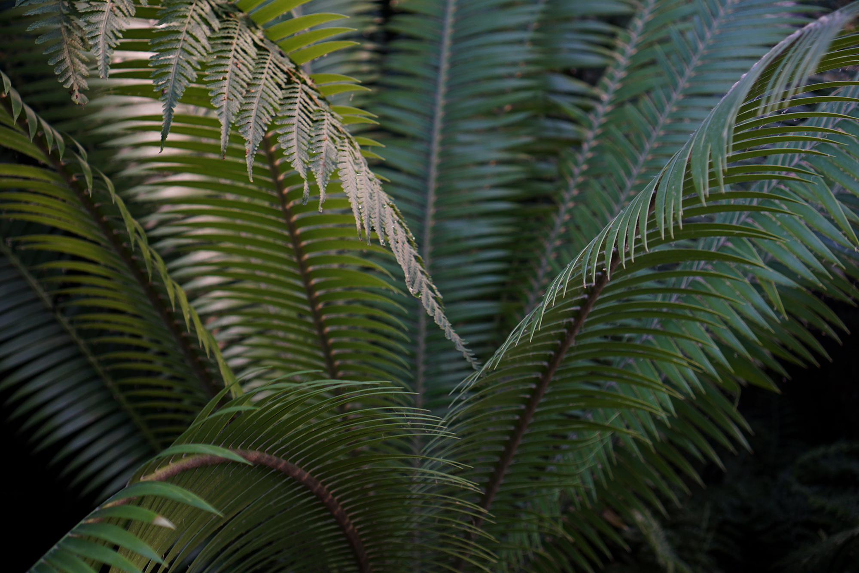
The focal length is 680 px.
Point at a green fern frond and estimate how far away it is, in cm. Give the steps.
Pixel: (283, 489)
Opposite edges: (43, 558), (465, 482)
Apparent size = √((465 - 43)² + (558 - 482)²) = 429 px
True size ≈ 39.0 cm
Distance from the camera = focal length × true size / apparent size = 680 × 39.0 / 429 = 61.8 cm
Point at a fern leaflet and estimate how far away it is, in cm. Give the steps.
Pixel: (229, 72)
Opposite edges: (220, 155), (236, 17)
Apparent size = √((236 - 220)² + (155 - 17)²) = 139 px
True size ≈ 11.5 cm
Distance from the camera = focal length × true size / apparent size = 680 × 11.5 / 139 = 56.3 cm
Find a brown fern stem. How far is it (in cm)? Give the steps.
Pixel: (538, 396)
Opposite edges: (456, 566), (616, 251)
Apparent size = √((616 - 456)² + (566 - 251)²) = 353 px
True size ≈ 37.4 cm
Distance from the camera = focal length × true size / apparent size = 680 × 37.4 / 353 = 72.0 cm
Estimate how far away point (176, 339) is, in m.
0.829
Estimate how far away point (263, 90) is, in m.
0.573
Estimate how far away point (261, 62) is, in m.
0.597
